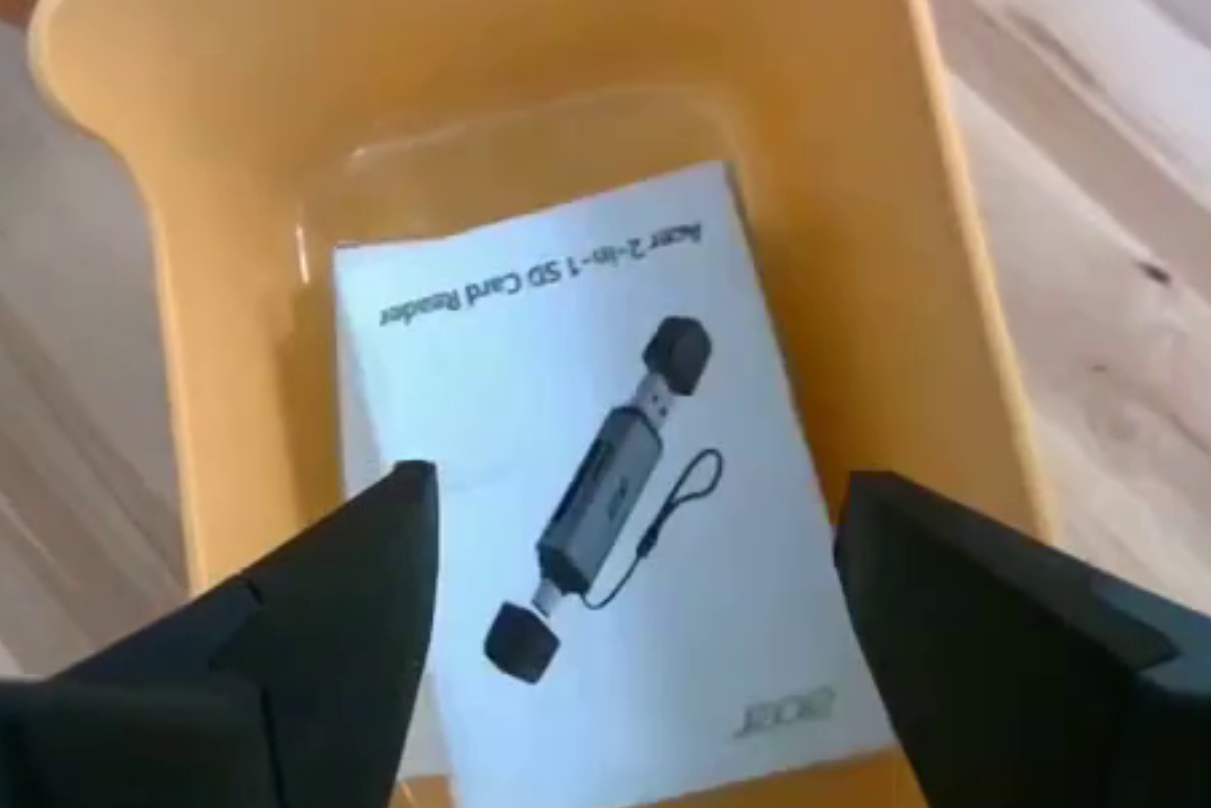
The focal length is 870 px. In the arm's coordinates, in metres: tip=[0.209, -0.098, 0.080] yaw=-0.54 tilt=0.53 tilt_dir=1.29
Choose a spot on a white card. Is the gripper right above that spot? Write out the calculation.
White card: at (592, 504)
Where the gripper would land: (672, 489)
Offset right in the picture ≈ -0.017 m
Offset up in the picture ≈ -0.003 m
Picture right, in the arm's axes = (cos(yaw), sin(yaw)) = (cos(-0.54), sin(-0.54)) = (0.858, -0.514)
Picture up, in the arm's axes = (-sin(yaw), cos(yaw)) = (0.514, 0.858)
Move = offset right × picture right + offset up × picture up = -0.017 × (0.858, -0.514) + (-0.003) × (0.514, 0.858) = (-0.016, 0.006) m
Target = tip + move = (0.209, -0.098) + (-0.016, 0.006) = (0.193, -0.092) m
Distance to move = √((-0.016)² + 0.006²) = 0.017 m
Lined up (within 0.02 m)? 0.017 < 0.02, so yes
